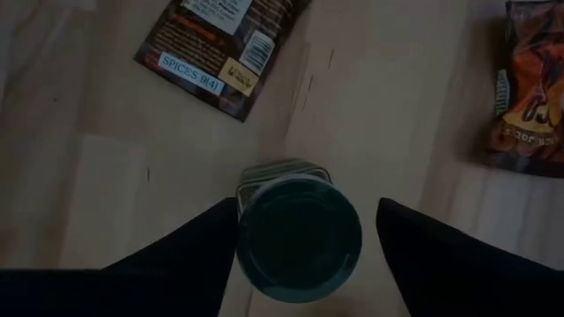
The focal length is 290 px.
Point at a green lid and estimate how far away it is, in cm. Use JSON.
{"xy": [300, 240], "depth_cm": 10.2}
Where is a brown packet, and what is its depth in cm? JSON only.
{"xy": [212, 44], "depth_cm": 18.3}
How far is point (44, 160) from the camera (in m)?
0.190
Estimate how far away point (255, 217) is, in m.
0.100
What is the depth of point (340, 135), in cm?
20.9
